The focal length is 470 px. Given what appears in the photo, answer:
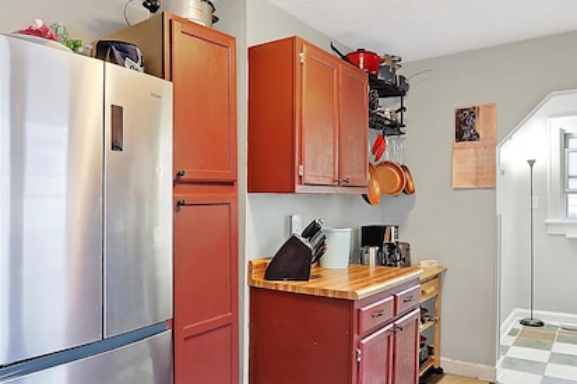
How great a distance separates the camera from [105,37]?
2.51m

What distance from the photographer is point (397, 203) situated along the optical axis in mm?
3864

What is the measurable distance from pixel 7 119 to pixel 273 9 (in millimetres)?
1756

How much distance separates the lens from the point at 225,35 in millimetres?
2395

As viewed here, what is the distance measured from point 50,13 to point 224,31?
868 mm

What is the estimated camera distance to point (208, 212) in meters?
2.28

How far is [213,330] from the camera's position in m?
2.28

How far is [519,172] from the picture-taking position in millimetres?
4928

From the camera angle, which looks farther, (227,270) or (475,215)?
(475,215)

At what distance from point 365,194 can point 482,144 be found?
0.93m

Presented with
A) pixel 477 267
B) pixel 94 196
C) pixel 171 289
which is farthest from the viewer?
pixel 477 267

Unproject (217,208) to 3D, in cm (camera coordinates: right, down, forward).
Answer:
(-35, 9, 233)

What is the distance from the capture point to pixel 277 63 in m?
2.55

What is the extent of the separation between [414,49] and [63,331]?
3018mm

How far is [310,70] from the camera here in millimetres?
2602

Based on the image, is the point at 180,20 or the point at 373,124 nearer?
the point at 180,20

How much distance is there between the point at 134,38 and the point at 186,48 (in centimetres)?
27

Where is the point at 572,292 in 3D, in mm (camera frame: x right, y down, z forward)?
(2989, 1067, 4990)

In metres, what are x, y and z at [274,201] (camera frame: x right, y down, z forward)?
(-0.08, 0.06, 2.78)

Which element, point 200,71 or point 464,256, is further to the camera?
point 464,256

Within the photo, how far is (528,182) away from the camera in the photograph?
521 centimetres

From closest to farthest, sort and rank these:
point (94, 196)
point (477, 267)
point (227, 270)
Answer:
point (94, 196) < point (227, 270) < point (477, 267)

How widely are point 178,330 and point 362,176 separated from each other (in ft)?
5.24
